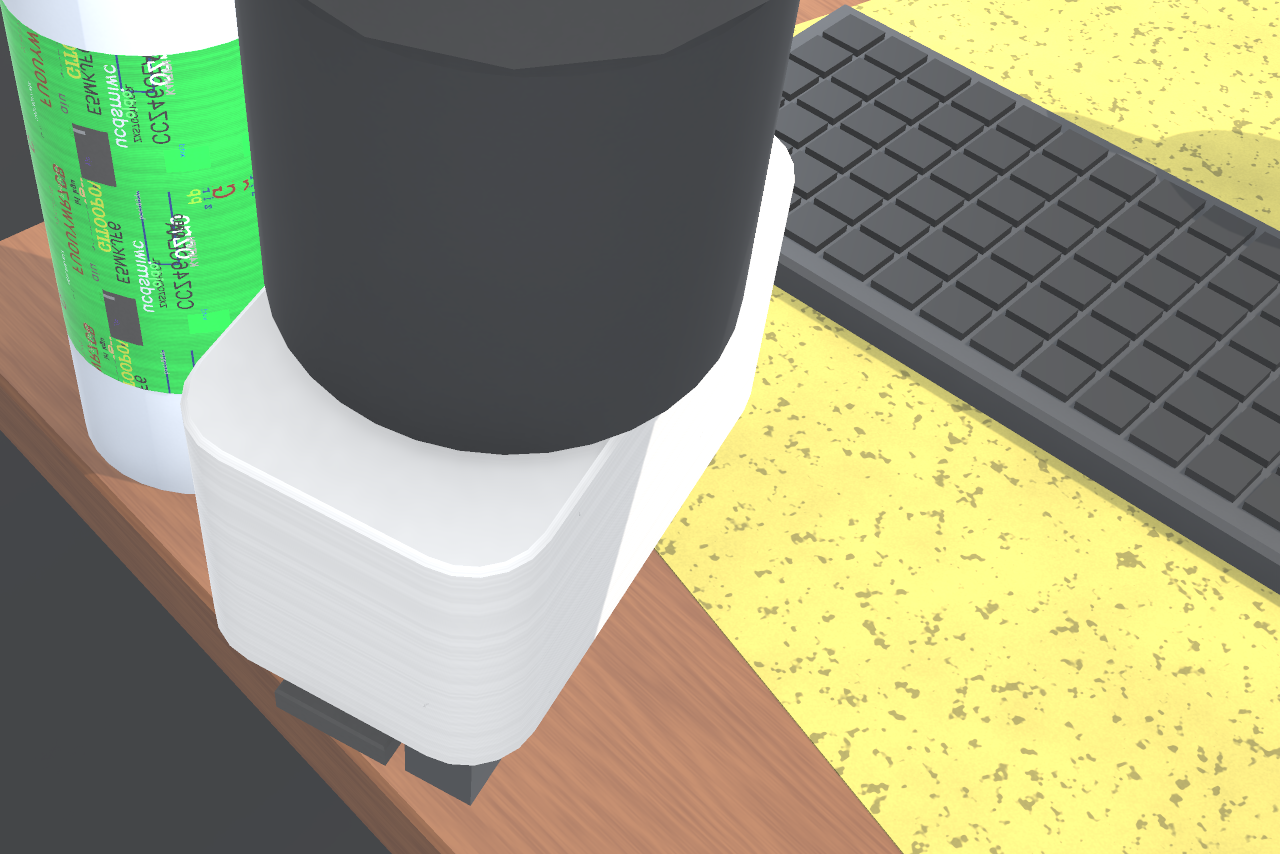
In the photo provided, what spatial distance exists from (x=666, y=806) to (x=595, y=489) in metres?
0.241

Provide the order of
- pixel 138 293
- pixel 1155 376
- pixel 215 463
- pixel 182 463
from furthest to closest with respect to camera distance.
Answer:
pixel 1155 376 > pixel 182 463 > pixel 138 293 > pixel 215 463

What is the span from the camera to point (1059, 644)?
21.86 inches

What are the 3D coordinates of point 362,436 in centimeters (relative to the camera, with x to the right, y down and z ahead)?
(-3.9, 0.1, 28.4)

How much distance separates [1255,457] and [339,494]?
379 mm

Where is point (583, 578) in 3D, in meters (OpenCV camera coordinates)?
(-0.009, 0.023, 0.306)

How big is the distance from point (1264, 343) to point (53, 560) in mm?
519

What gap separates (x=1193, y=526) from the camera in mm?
579

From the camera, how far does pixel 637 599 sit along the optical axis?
0.560 metres

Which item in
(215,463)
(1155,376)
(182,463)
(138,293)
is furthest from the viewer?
(1155,376)

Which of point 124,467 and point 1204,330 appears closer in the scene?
point 124,467

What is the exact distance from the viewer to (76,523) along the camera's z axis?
87.4 cm

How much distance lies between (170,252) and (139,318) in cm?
2.6

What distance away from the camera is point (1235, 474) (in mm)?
581

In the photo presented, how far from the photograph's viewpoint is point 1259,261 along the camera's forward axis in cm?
64.9

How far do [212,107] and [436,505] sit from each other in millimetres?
239

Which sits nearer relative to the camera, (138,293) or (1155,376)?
(138,293)

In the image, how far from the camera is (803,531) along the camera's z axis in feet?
1.902

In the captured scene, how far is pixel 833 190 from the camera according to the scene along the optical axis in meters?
0.663

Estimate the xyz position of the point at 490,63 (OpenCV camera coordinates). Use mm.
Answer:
(-16, -39, 220)

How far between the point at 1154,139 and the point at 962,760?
0.287 meters

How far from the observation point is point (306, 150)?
24.7 centimetres

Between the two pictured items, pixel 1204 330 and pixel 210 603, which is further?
pixel 1204 330
